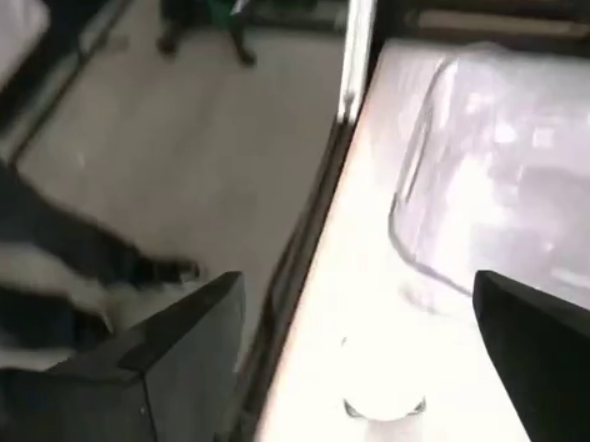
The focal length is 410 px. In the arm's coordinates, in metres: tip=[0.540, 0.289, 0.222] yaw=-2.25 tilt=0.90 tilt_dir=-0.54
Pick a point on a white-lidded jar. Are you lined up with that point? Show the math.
White-lidded jar: at (383, 405)
Going straight down, the gripper lands at: (389, 392)
Offset right in the picture: about -0.006 m
Offset up in the picture: about -0.009 m
Picture right, in the arm's axes = (cos(yaw), sin(yaw)) = (cos(-2.25), sin(-2.25)) = (-0.628, -0.778)
Picture up, in the arm's axes = (-sin(yaw), cos(yaw)) = (0.778, -0.628)
Move = offset right * picture right + offset up * picture up = -0.006 * (-0.628, -0.778) + (-0.009) * (0.778, -0.628) = (-0.003, 0.010) m
New position = tip + move = (0.540, 0.289) + (-0.003, 0.010) = (0.537, 0.299) m
Distance to move = sqrt((-0.003)^2 + 0.010^2) = 0.010 m
Lined up (within 0.02 m)? 0.010 < 0.02, so yes
